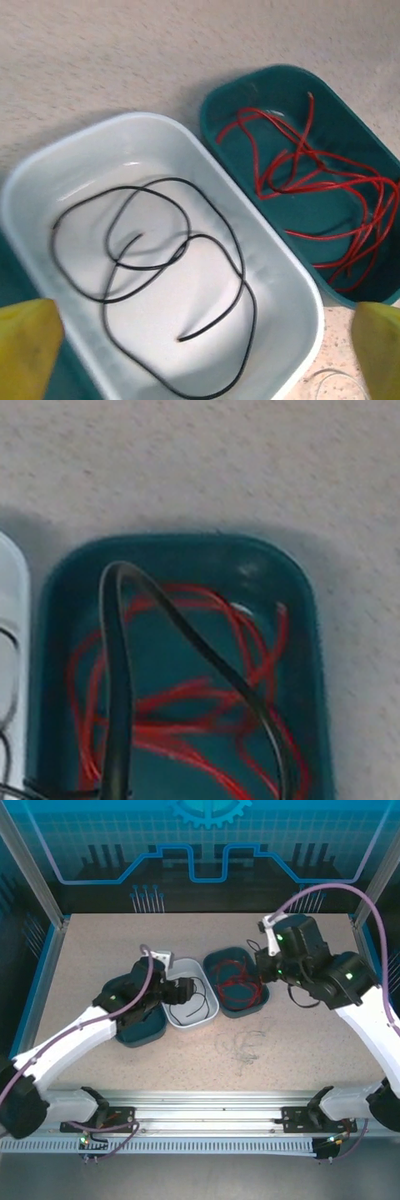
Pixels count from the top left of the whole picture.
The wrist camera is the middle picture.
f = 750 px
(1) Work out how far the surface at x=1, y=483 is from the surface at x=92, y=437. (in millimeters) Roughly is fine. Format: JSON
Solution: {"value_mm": 82}
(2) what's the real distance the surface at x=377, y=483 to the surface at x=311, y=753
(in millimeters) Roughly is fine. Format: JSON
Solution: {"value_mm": 246}
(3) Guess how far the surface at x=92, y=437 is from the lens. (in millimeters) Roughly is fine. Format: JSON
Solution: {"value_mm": 594}
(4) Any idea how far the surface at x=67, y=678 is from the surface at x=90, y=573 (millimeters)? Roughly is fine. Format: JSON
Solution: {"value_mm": 70}
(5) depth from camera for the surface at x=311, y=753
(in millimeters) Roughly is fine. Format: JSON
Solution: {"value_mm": 426}
